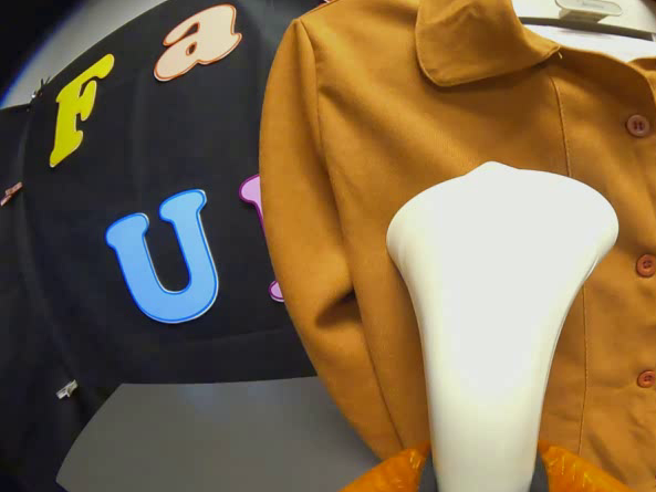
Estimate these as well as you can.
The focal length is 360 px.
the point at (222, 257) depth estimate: 80 cm
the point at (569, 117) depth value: 15 cm
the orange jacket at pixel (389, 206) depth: 19 cm
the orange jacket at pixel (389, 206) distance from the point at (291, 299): 8 cm
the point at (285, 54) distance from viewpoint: 21 cm
